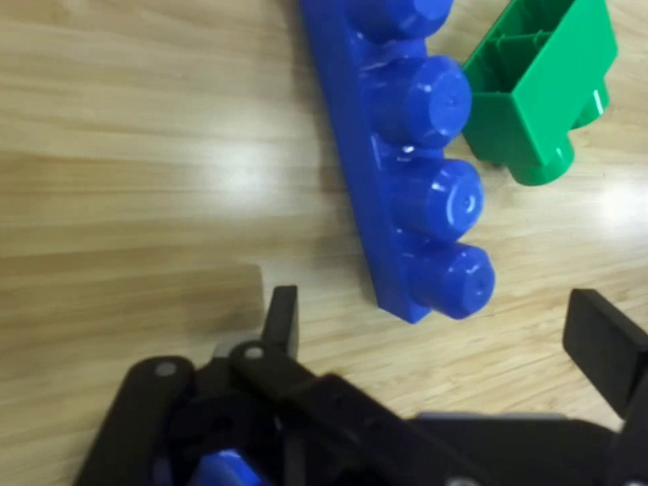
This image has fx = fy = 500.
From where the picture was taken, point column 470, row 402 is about 253 mm away.
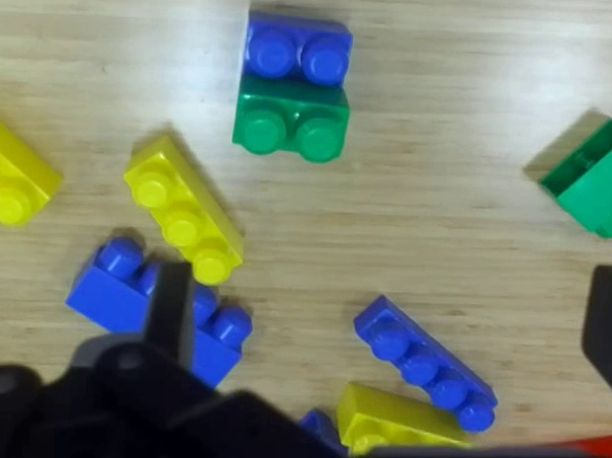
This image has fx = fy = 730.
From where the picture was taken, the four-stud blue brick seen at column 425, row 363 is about 532 mm away.
